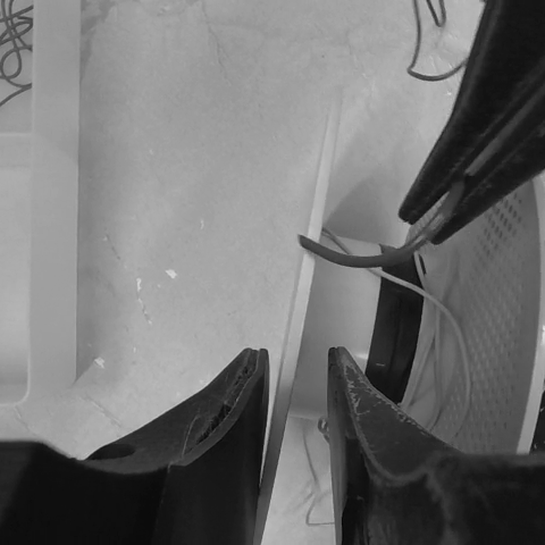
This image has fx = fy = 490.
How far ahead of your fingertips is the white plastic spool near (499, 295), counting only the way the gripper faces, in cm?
1.6
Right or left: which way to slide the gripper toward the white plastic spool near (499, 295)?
right
